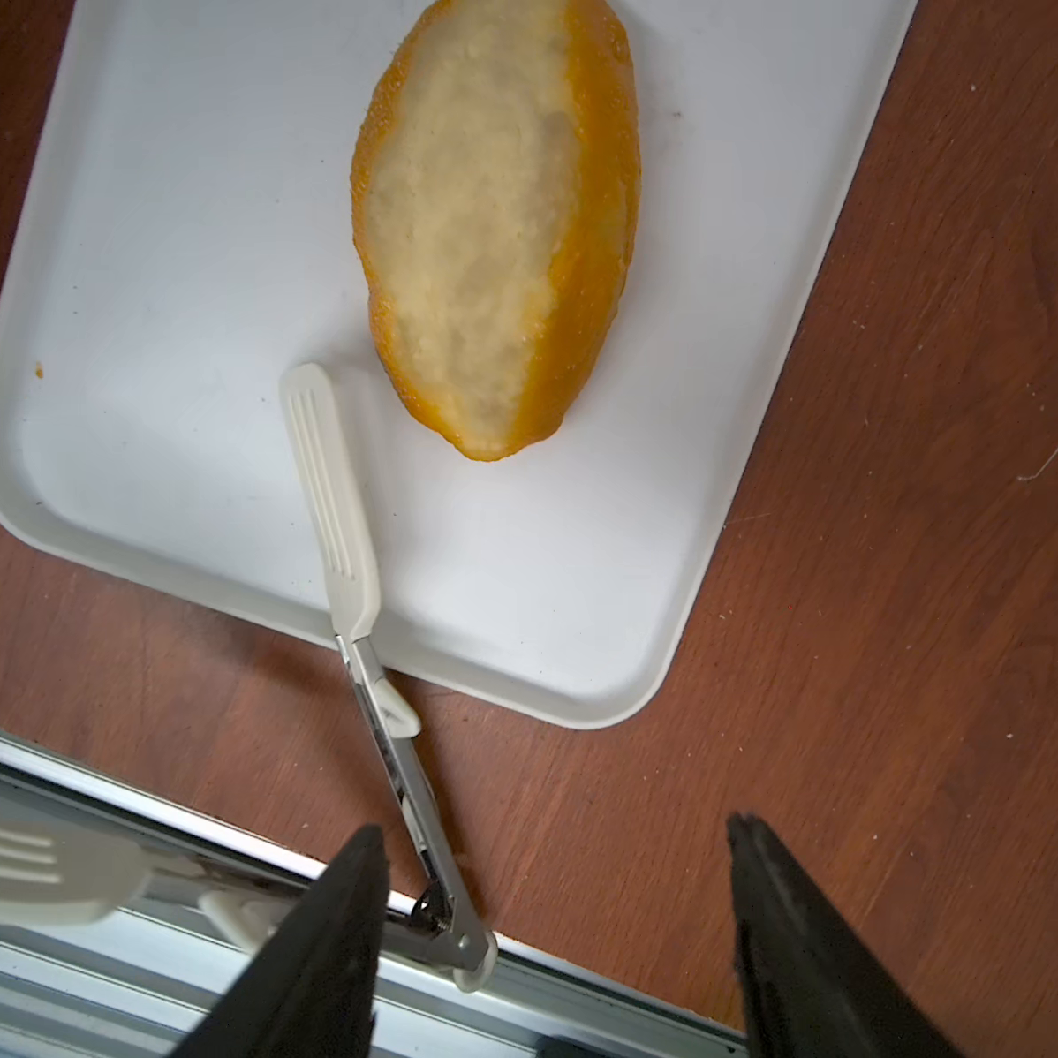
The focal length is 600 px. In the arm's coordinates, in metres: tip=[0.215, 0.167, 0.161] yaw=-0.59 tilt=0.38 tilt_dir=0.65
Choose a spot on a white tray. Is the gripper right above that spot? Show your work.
White tray: at (185, 281)
Going straight down, the gripper lands at: (522, 610)
Gap right in the image ≈ -0.121 m
Gap up in the image ≈ 0.115 m
Image right, in the arm's axes = (cos(yaw), sin(yaw)) = (cos(-0.59), sin(-0.59)) = (0.831, -0.556)
Image up, in the arm's axes = (-sin(yaw), cos(yaw)) = (0.556, 0.831)
Move = gap right × image right + gap up × image up = -0.121 × (0.831, -0.556) + 0.115 × (0.556, 0.831) = (-0.037, 0.163) m
Goal = tip + move = (0.215, 0.167) + (-0.037, 0.163) = (0.178, 0.330) m
Length of the move = √((-0.037)² + 0.163²) = 0.167 m
Lined up (within 0.02 m)? 0.167 ≥ 0.02, so no
